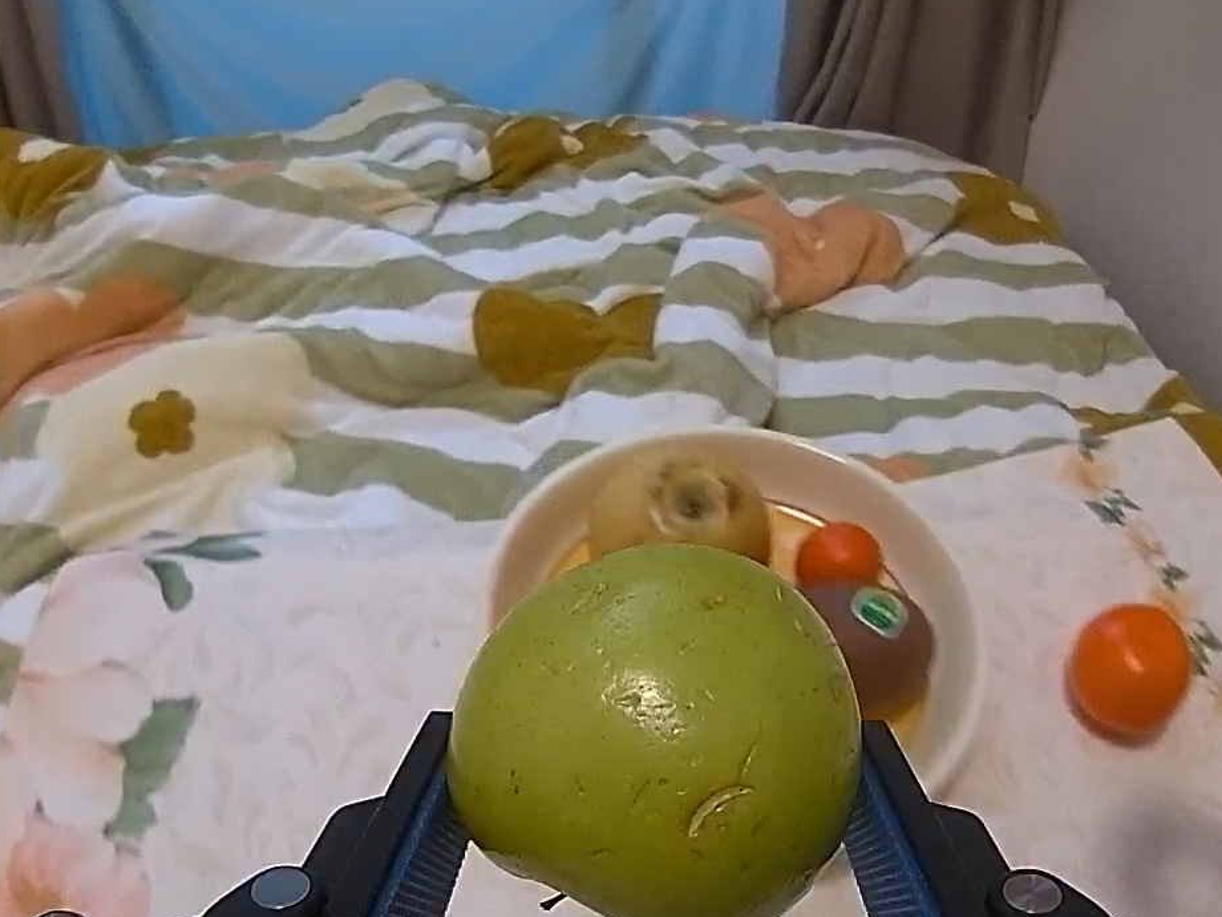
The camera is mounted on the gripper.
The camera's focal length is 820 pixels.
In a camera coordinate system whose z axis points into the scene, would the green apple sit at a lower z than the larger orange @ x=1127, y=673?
yes
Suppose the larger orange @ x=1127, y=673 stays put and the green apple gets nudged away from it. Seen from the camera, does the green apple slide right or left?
left
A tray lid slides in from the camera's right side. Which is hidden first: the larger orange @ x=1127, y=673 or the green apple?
the larger orange
